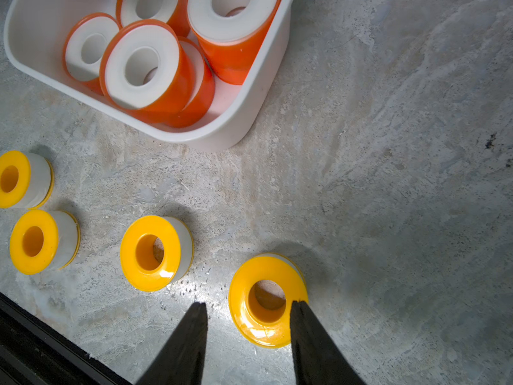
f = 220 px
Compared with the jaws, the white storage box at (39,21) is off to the left.
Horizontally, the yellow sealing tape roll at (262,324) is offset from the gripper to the right.
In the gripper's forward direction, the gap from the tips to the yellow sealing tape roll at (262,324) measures 3.4 centimeters.
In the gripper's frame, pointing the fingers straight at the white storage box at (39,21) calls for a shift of 20.2 centimeters left and 13.1 centimeters up.
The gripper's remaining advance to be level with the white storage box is 19.3 centimeters.
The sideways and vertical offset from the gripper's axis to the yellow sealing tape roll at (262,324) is 1.2 centimeters right and 5.8 centimeters down.
